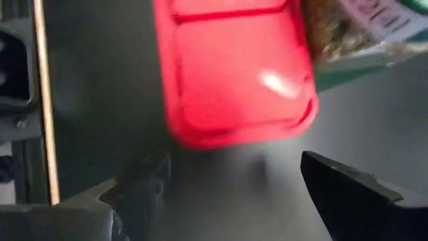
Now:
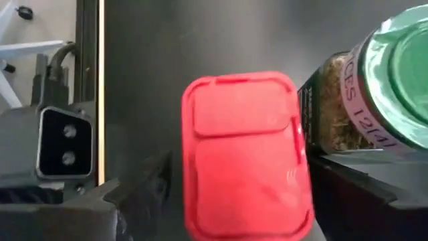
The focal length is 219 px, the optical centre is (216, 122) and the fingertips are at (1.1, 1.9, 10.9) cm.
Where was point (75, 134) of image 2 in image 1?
[3, 46]
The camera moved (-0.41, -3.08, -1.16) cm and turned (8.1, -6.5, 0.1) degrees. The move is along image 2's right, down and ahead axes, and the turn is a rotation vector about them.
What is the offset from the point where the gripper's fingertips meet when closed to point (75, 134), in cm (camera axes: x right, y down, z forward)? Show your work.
In image 1: (3, 46)
Lens distortion: small
Corrected for the turn = (3, 46) rotated by (-8.1, 6.5, -0.1) degrees = (53, 85)
Parallax in y = 85 - 134 = -49 px
Pixels from centre = 85 - 122 = -37 px
Depth = (focal length * move down - pixels from centre * move ahead) / parallax = (219 * (-3.08) - (-37) * (-1.16)) / (-49) = (-674.52 - 42.92) / (-49) = -717.44 / (-49) = 14.6 cm
Right of the camera = (x - centre x) * depth / focal length = (75 - 216) * 14.6 / 219 = -9.4 cm
Down from the camera = (y - centre y) * depth / focal length = (134 - 122) * 14.6 / 219 = 0.8 cm
From the fingertips = (right, down, depth) - fingertips = (-9.4, 0.8, 14.6) - (1.1, 1.9, 10.9) = (-10.5, -1.1, 3.7) cm
If I closed now, would that point be between the fingertips? no
